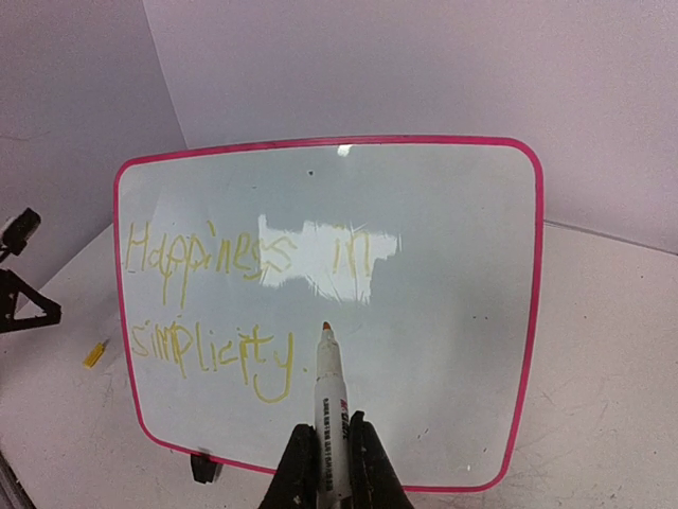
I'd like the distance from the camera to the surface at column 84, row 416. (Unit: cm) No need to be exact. Its depth is about 36 cm.
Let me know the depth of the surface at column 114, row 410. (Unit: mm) The depth is 371 mm.
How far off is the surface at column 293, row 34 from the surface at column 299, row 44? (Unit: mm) About 20 mm.
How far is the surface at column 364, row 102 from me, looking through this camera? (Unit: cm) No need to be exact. About 60 cm.
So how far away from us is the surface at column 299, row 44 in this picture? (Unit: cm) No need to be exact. About 57 cm from the camera.
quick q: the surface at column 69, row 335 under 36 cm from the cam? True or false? False.
